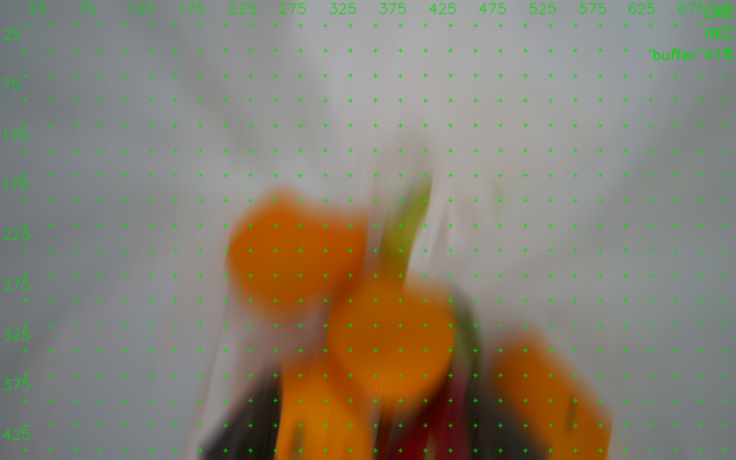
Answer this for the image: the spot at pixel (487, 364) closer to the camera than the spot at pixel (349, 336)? no
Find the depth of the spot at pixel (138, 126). 20.6 cm
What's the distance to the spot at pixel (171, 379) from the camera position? 18.2 cm
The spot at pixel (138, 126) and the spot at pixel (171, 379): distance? 15.5 cm
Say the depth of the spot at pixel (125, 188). 19.7 cm
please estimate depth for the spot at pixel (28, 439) 16.4 cm
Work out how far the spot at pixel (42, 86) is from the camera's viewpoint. 19.8 cm
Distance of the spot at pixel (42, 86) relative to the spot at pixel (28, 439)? 19.6 cm
